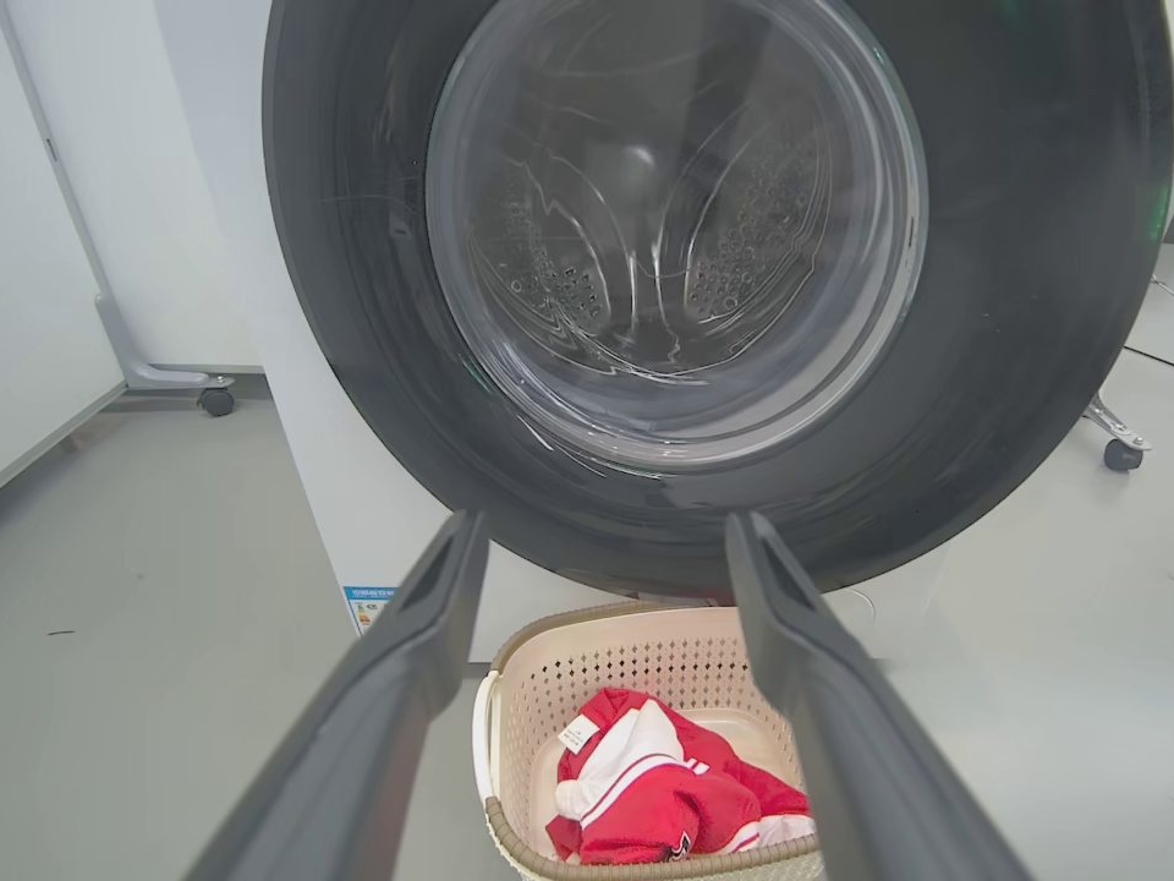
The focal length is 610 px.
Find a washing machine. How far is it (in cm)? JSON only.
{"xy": [697, 258], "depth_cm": 46.1}
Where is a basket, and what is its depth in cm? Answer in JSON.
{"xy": [659, 650], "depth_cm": 56.2}
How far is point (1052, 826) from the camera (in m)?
0.51
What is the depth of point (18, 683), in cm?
61.8
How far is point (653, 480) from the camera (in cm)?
44.4
